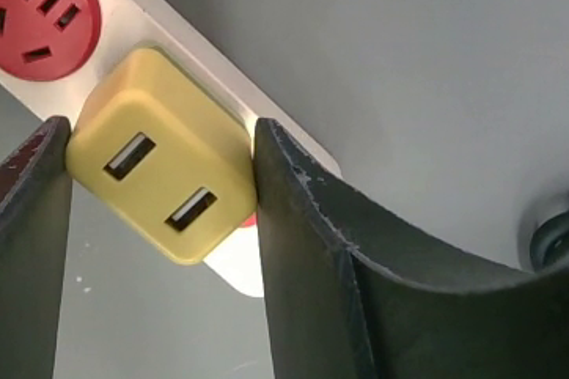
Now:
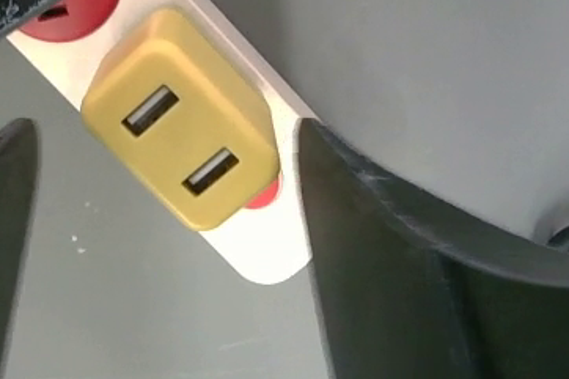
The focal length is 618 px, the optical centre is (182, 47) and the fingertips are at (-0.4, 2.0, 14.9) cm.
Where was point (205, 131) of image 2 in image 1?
[182, 172]
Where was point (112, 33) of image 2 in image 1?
[94, 71]
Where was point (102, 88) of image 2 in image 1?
[84, 134]
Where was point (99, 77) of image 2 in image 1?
[84, 118]
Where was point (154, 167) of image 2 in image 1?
[138, 208]
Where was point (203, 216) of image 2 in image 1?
[188, 250]
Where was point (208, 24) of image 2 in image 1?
[186, 56]
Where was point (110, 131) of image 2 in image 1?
[94, 176]
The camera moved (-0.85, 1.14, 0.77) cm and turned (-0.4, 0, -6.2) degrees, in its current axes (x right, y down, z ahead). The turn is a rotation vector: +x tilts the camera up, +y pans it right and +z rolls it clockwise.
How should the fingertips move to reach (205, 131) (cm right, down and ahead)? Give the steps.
In image 1: (182, 172)
Lens distortion: small
With the camera's turn undone = (182, 172) rotated by (0.4, 0, 6.2) degrees = (169, 167)
Parallax in x = 169 - 205 = -36 px
Pixels from centre = 169 - 182 = -13 px
Depth = (focal length · move right - pixels from centre · move ahead) / parallax = (618 · (-0.85) - (-13) · 0.77) / (-36) = (-525.3 - (-10.01)) / (-36) = -515.29 / (-36) = 14.3 cm
Right of the camera = (x - centre x) · depth / focal length = (205 - 182) · 14.3 / 618 = 0.5 cm
Down from the camera = (y - centre y) · depth / focal length = (131 - 47) · 14.3 / 618 = 1.9 cm
From the fingertips = (right, down, depth) - fingertips = (0.5, 1.9, 14.3) - (-0.4, 2.0, 14.9) = (0.9, -0.1, -0.6) cm
Between the fingers? yes
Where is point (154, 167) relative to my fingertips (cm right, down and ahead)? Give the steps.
In image 1: (138, 208)
Lens distortion: small
With the camera's turn undone = (138, 208) rotated by (0.4, 0, 6.2) degrees = (121, 198)
Parallax in x = 121 - 154 = -33 px
Pixels from centre = 121 - 182 = -61 px
Depth = (focal length · move right - pixels from centre · move ahead) / parallax = (618 · (-0.85) - (-61) · 0.77) / (-33) = (-525.3 - (-46.97)) / (-33) = -478.33 / (-33) = 14.5 cm
Right of the camera = (x - centre x) · depth / focal length = (154 - 182) · 14.5 / 618 = -0.7 cm
Down from the camera = (y - centre y) · depth / focal length = (167 - 47) · 14.5 / 618 = 2.8 cm
From the fingertips = (right, down, depth) - fingertips = (-0.7, 2.8, 14.5) - (-0.4, 2.0, 14.9) = (-0.3, 0.8, -0.4) cm
Between the fingers? yes
